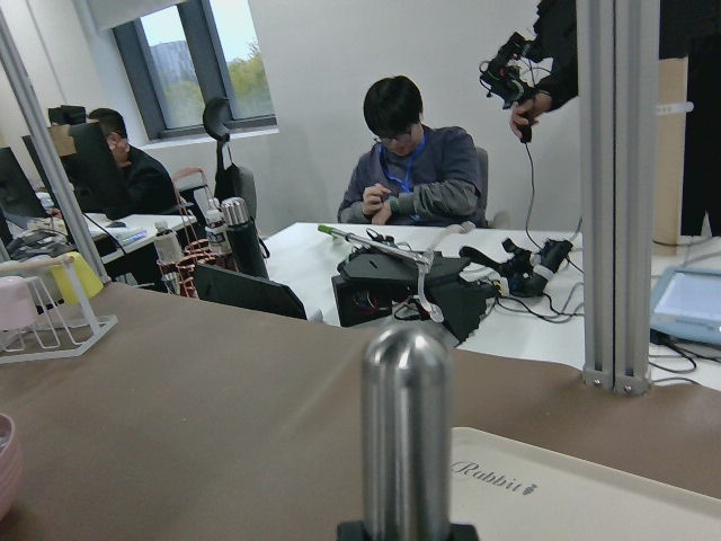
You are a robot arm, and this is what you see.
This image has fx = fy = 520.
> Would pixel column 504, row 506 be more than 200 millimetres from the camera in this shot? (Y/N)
Y.
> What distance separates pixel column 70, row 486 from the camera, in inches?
About 25.1 inches from the camera.
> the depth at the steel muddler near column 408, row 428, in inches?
Close to 4.3 inches.
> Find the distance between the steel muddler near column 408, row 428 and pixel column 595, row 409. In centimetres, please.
About 54.7 centimetres.
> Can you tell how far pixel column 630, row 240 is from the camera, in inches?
20.6 inches or so.
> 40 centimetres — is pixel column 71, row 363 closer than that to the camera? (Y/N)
N.
